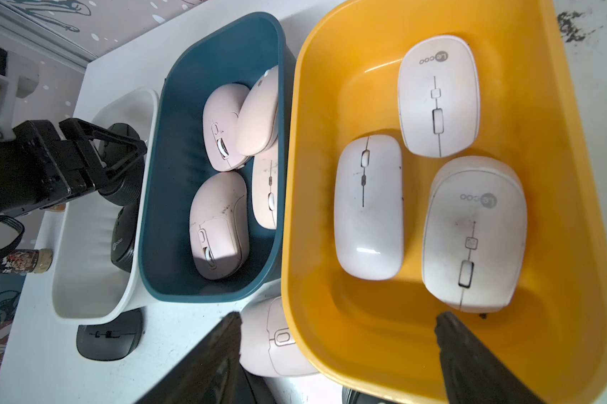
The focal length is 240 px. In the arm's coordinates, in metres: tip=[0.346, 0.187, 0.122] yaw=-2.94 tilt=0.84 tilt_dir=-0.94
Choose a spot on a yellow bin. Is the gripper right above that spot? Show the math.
Yellow bin: pixel (556, 152)
Where the gripper would land: (397, 294)
Error right in the picture ≈ 0.098 m
Error up in the picture ≈ 0.075 m
Picture right, in the arm's axes = (cos(yaw), sin(yaw)) = (cos(-2.94), sin(-2.94)) = (-0.980, -0.200)
Picture up, in the arm's axes = (-sin(yaw), cos(yaw)) = (0.200, -0.980)
Move = error right * picture right + error up * picture up = 0.098 * (-0.980, -0.200) + 0.075 * (0.200, -0.980) = (-0.081, -0.093) m
New position = tip + move = (0.346, 0.187) + (-0.081, -0.093) = (0.265, 0.094) m
Distance to move = sqrt((-0.081)^2 + (-0.093)^2) = 0.123 m
Lined up (within 0.02 m)? 0.123 >= 0.02, so no
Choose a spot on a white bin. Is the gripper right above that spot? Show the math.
White bin: pixel (84, 280)
Where the gripper would land: (397, 294)
Error right in the picture ≈ -0.377 m
Error up in the picture ≈ -0.002 m
Picture right, in the arm's axes = (cos(yaw), sin(yaw)) = (cos(-2.94), sin(-2.94)) = (-0.980, -0.200)
Picture up, in the arm's axes = (-sin(yaw), cos(yaw)) = (0.200, -0.980)
Move = error right * picture right + error up * picture up = -0.377 * (-0.980, -0.200) + (-0.002) * (0.200, -0.980) = (0.369, 0.077) m
New position = tip + move = (0.346, 0.187) + (0.369, 0.077) = (0.715, 0.264) m
Distance to move = sqrt(0.369^2 + 0.077^2) = 0.377 m
Lined up (within 0.02 m)? 0.377 >= 0.02, so no
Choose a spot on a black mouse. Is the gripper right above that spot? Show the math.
Black mouse: pixel (123, 242)
Where the gripper would land: (397, 294)
Error right in the picture ≈ -0.322 m
Error up in the picture ≈ 0.040 m
Picture right, in the arm's axes = (cos(yaw), sin(yaw)) = (cos(-2.94), sin(-2.94)) = (-0.980, -0.200)
Picture up, in the arm's axes = (-sin(yaw), cos(yaw)) = (0.200, -0.980)
Move = error right * picture right + error up * picture up = -0.322 * (-0.980, -0.200) + 0.040 * (0.200, -0.980) = (0.324, 0.025) m
New position = tip + move = (0.346, 0.187) + (0.324, 0.025) = (0.670, 0.212) m
Distance to move = sqrt(0.324^2 + 0.025^2) = 0.325 m
Lined up (within 0.02 m)? 0.325 >= 0.02, so no
